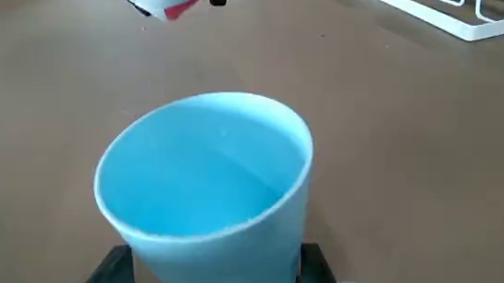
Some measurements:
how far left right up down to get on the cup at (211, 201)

left 0.5 cm, up 1.7 cm

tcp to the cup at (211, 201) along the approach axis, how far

1.8 cm

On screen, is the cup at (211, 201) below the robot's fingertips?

no

